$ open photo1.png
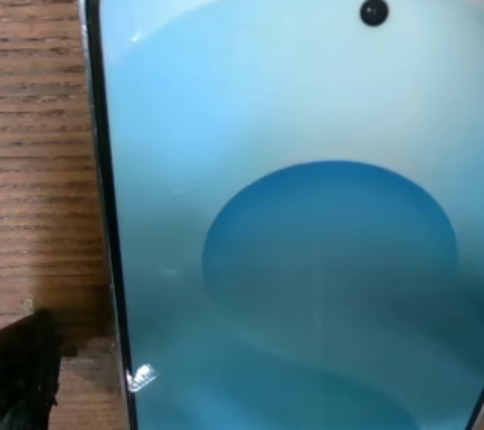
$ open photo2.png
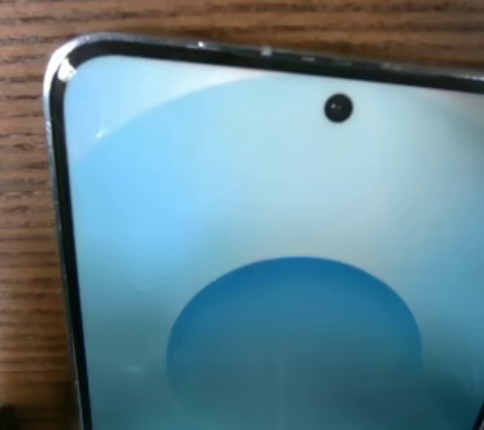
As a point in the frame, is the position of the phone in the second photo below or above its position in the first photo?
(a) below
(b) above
a
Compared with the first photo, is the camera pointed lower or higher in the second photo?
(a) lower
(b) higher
b
